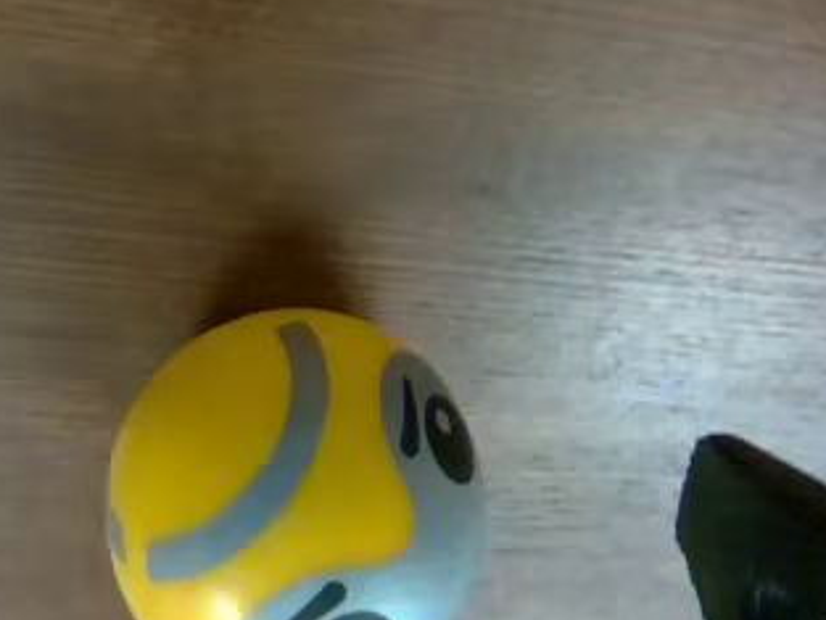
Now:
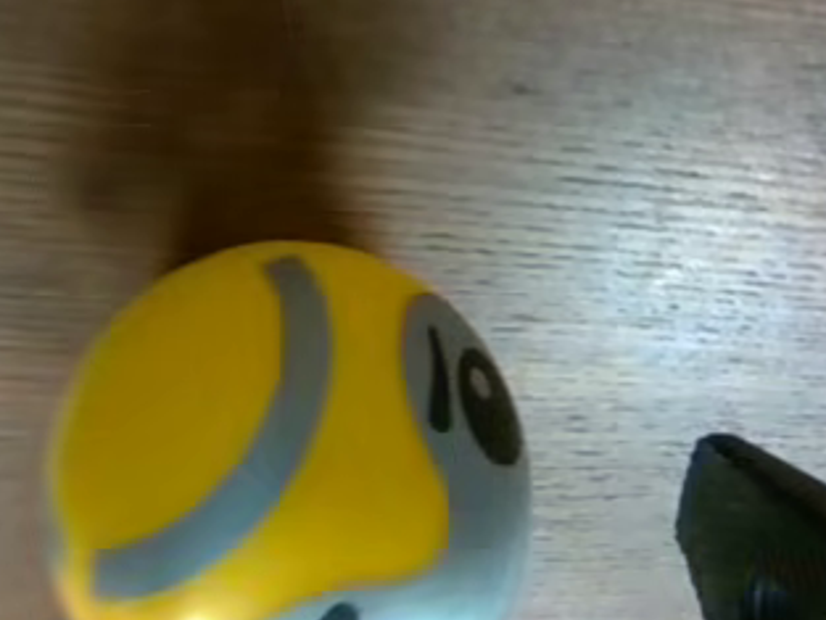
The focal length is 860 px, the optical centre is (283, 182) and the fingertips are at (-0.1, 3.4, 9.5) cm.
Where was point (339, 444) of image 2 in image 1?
[332, 464]
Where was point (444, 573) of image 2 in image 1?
[412, 561]
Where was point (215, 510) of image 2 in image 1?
[236, 513]
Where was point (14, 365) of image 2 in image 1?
[73, 406]
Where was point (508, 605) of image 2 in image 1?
[467, 595]
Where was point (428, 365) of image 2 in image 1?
[402, 406]
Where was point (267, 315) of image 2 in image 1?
[279, 366]
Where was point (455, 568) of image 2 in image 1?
[421, 558]
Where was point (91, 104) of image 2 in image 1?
[143, 200]
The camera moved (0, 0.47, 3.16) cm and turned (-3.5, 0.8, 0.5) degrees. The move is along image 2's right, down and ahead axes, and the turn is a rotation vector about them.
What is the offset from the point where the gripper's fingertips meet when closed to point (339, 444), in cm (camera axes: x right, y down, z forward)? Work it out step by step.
In image 1: (332, 464)
Lens distortion: small
Without the rotation = (332, 464) rotated by (3.5, -0.8, -0.5) degrees = (321, 406)
Parallax in y = 406 - 444 = -38 px
Pixels from centre = 406 - 182 = 224 px
Depth = (focal length * move down - pixels from centre * move ahead) / parallax = (860 * 0.47 - 224 * 3.16) / (-38) = (404.2 - 707.84) / (-38) = -303.64 / (-38) = 8.0 cm
Right of the camera = (x - centre x) * depth / focal length = (339 - 283) * 8.0 / 860 = 0.5 cm
Down from the camera = (y - centre y) * depth / focal length = (444 - 182) * 8.0 / 860 = 2.4 cm
From the fingertips = (right, down, depth) - fingertips = (0.5, 2.4, 8.0) - (-0.1, 3.4, 9.5) = (0.6, -1.0, -1.5) cm
Is that point where the fingertips would close? maybe
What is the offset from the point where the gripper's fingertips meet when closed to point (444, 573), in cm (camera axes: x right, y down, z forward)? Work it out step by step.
In image 1: (412, 561)
Lens distortion: small
Without the rotation = (412, 561) rotated by (3.5, -0.8, -0.5) degrees = (400, 498)
Parallax in y = 498 - 573 = -75 px
Pixels from centre = 498 - 182 = 316 px
Depth = (focal length * move down - pixels from centre * move ahead) / parallax = (860 * 0.47 - 316 * 3.16) / (-75) = (404.2 - 998.56) / (-75) = -594.36 / (-75) = 7.9 cm
Right of the camera = (x - centre x) * depth / focal length = (444 - 283) * 7.9 / 860 = 1.5 cm
Down from the camera = (y - centre y) * depth / focal length = (573 - 182) * 7.9 / 860 = 3.6 cm
From the fingertips = (right, down, depth) - fingertips = (1.5, 3.6, 7.9) - (-0.1, 3.4, 9.5) = (1.6, 0.2, -1.6) cm
Is that point where the fingertips would close? yes
